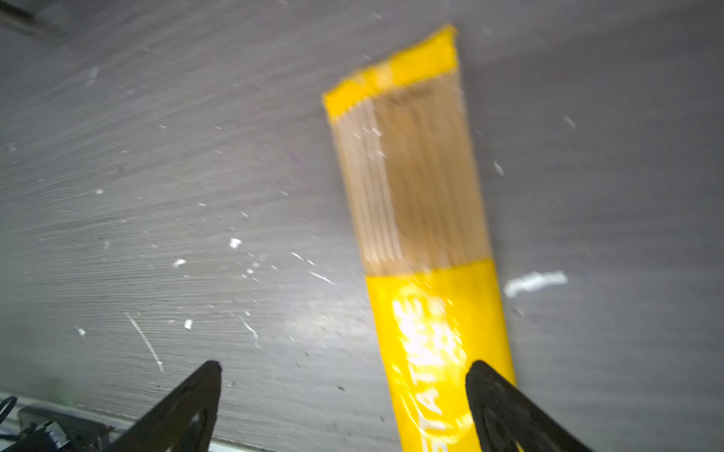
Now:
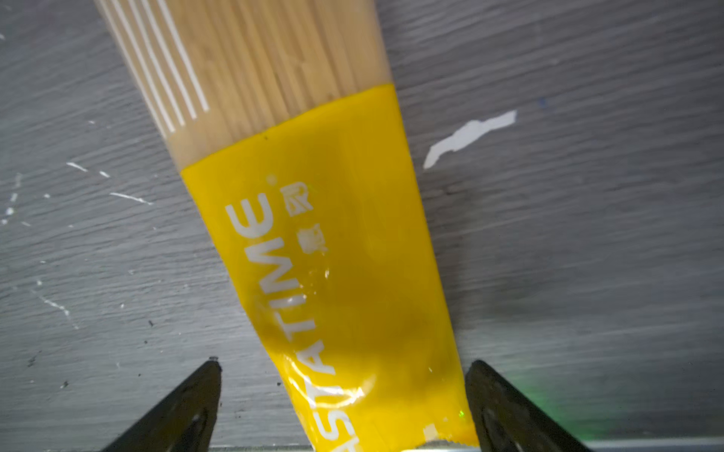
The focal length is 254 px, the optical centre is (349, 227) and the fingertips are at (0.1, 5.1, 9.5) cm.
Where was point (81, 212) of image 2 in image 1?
[290, 279]
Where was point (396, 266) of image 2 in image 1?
[487, 353]
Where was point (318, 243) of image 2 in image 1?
[445, 332]
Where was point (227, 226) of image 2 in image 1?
[393, 311]
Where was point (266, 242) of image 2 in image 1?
[414, 324]
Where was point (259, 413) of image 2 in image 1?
[361, 440]
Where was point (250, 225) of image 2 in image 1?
[407, 314]
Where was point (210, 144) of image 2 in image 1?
[393, 270]
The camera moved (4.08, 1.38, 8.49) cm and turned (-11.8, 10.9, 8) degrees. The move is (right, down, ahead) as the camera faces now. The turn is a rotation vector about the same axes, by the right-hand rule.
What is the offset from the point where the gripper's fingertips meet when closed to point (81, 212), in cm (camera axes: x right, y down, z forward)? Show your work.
Match in image 1: (290, 279)
Lens distortion: small
Corrected for the turn = (290, 279) rotated by (11.8, -10.9, -8) degrees = (243, 239)
Disparity in x = 243 - 81 = 162 px
Pixels from centre = 243 - 349 = -106 px
Depth = (focal length * move right - pixels from centre * move ahead) / disparity = (254 * 4.08 - (-106) * 8.49) / 162 = (1036.32 - (-899.94)) / 162 = 1936.26 / 162 = 12.0 cm
Right of the camera = (x - centre x) * depth / focal length = (81 - 349) * 12.0 / 254 = -12.7 cm
Down from the camera = (y - centre y) * depth / focal length = (212 - 227) * 12.0 / 254 = -0.7 cm
Offset = (right, down, depth) - fingertips = (-12.7, -0.7, 12.0) - (0.1, 5.1, 9.5) = (-12.8, -5.8, 2.5) cm
If I closed now, would that point be between the fingertips? no
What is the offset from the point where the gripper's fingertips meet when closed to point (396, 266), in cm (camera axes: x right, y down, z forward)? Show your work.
Match in image 1: (487, 353)
Lens distortion: small
Corrected for the turn = (487, 353) rotated by (11.8, -10.9, -8) degrees = (433, 272)
Disparity in x = 433 - 396 = 37 px
Pixels from centre = 433 - 349 = 84 px
Depth = (focal length * move right - pixels from centre * move ahead) / disparity = (254 * 4.08 - 84 * 8.49) / 37 = (1036.32 - 713.16) / 37 = 323.16 / 37 = 8.7 cm
Right of the camera = (x - centre x) * depth / focal length = (396 - 349) * 8.7 / 254 = 1.6 cm
Down from the camera = (y - centre y) * depth / focal length = (266 - 227) * 8.7 / 254 = 1.3 cm
Offset = (right, down, depth) - fingertips = (1.6, 1.3, 8.7) - (0.1, 5.1, 9.5) = (1.5, -3.8, -0.8) cm
If I closed now, would that point be between the fingertips? no
